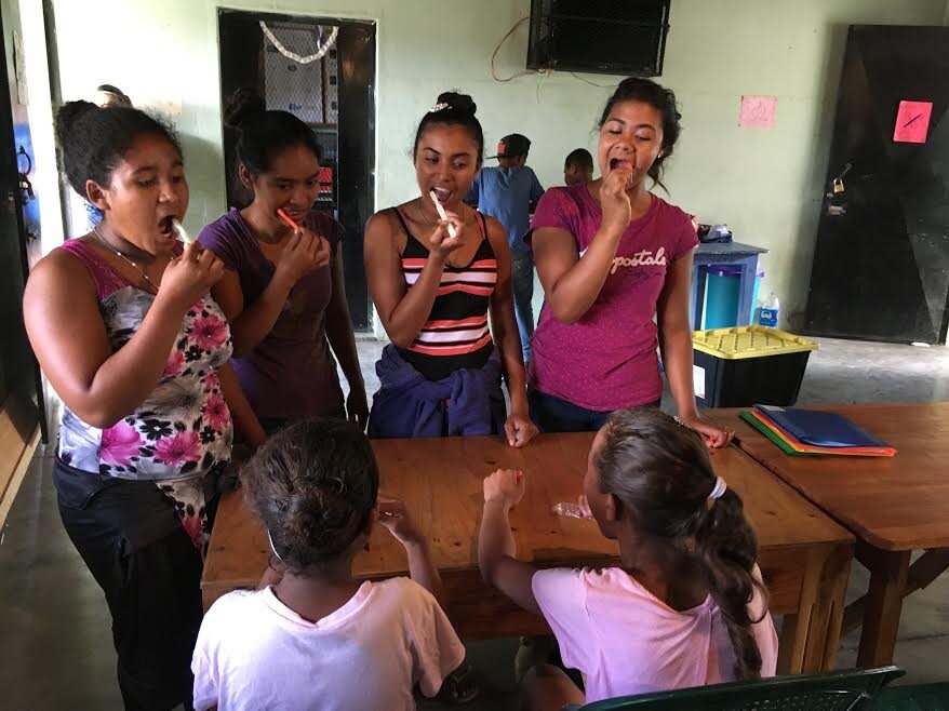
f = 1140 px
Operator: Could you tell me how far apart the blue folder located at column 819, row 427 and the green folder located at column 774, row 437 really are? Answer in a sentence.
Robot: The estimated distance from the green folder located at column 774, row 437 to the blue folder located at column 819, row 427 is 11 centimetres.
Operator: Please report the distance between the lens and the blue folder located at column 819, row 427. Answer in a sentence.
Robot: The estimated depth of the blue folder located at column 819, row 427 from the camera is 258 centimetres.
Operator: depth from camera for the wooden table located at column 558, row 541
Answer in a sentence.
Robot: Looking through the camera, the wooden table located at column 558, row 541 is about 218 centimetres away.
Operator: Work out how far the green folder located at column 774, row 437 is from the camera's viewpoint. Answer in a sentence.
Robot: The green folder located at column 774, row 437 has a depth from the camera of 256 centimetres.
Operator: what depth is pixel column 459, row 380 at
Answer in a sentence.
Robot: Looking through the camera, pixel column 459, row 380 is about 252 centimetres away.
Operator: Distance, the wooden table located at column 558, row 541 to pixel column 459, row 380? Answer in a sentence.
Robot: As the crow flies, the wooden table located at column 558, row 541 to pixel column 459, row 380 is 49 centimetres.
